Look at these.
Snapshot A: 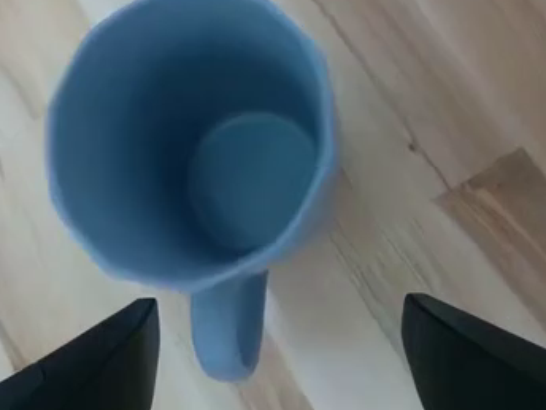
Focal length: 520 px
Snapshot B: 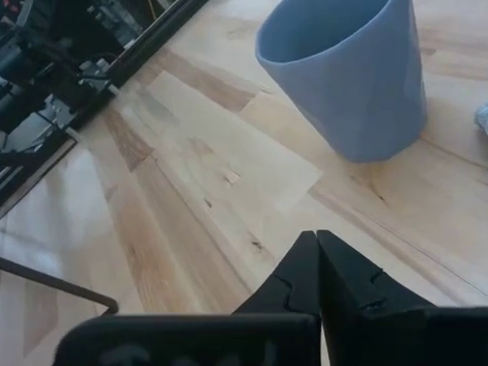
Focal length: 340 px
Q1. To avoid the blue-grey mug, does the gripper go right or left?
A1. left

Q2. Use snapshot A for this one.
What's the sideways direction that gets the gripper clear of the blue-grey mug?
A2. right

